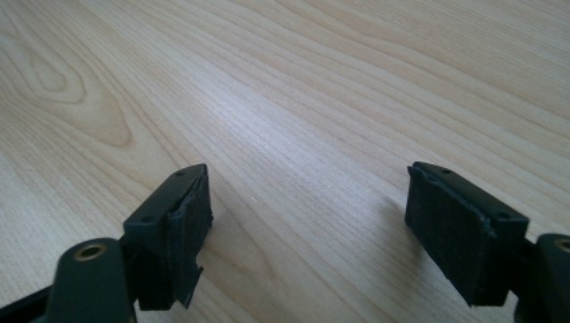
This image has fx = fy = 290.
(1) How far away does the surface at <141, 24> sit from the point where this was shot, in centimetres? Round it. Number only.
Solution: 16
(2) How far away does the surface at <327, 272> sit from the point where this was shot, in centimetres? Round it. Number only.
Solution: 10
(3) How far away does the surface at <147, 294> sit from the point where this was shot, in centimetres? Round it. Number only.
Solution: 7
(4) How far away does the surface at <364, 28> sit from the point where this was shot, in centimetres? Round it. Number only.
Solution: 16
